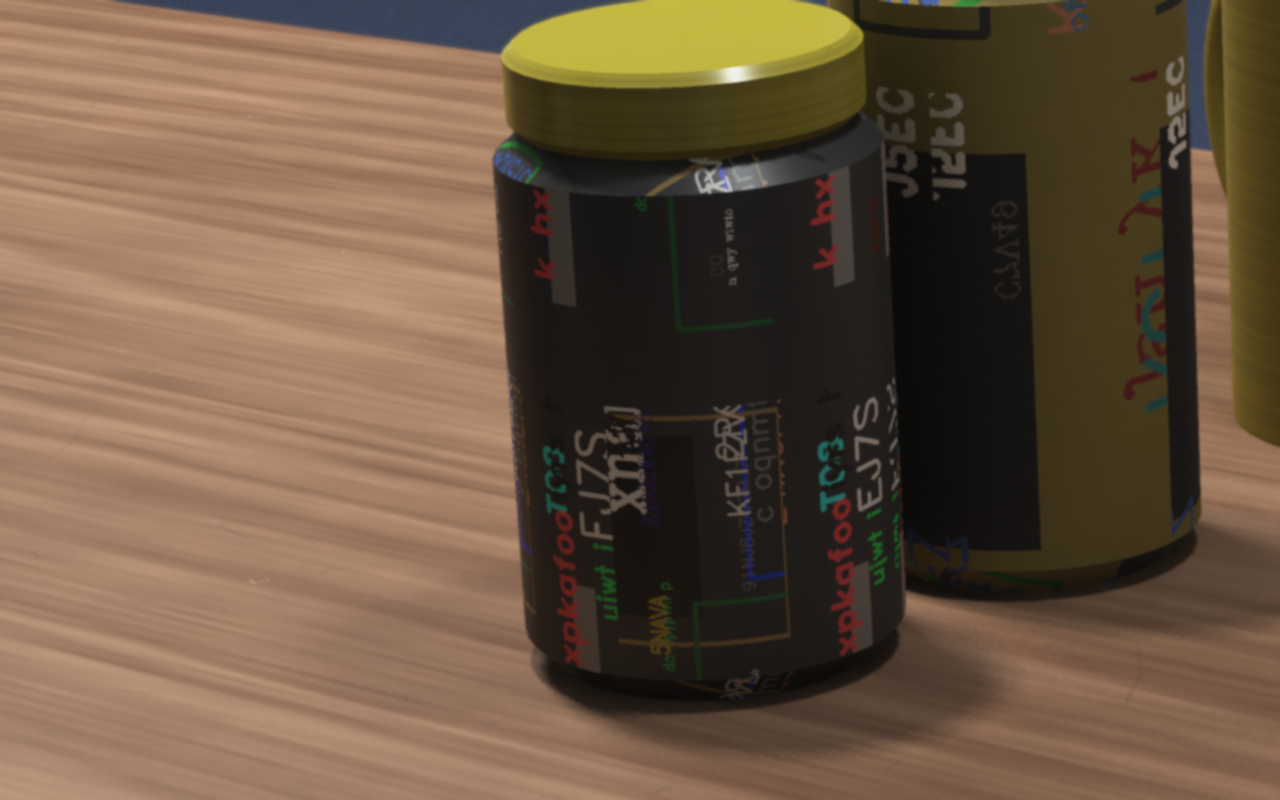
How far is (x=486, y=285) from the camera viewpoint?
1155mm

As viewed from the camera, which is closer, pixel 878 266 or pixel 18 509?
pixel 878 266

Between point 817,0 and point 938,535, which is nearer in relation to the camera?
point 938,535

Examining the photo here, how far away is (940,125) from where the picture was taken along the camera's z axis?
0.901 meters

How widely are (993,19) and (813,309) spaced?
2.65 inches

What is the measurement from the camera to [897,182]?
91.0cm

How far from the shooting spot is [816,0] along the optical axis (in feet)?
15.533

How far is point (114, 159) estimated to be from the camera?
1292mm

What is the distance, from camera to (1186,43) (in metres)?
0.920

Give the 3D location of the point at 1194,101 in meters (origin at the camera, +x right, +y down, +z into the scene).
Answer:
(0.466, -0.251, 4.267)

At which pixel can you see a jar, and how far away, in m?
(699, 347), 0.859 m

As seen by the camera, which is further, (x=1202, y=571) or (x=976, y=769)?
(x=1202, y=571)

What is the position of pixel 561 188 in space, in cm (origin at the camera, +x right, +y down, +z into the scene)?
(-1.3, -3.6, 86.0)

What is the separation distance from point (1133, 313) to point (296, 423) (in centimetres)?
21.8

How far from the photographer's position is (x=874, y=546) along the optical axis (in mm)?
886

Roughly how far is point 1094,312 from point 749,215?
86 millimetres

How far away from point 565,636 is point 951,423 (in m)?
0.084

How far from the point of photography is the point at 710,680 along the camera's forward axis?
87.7 centimetres
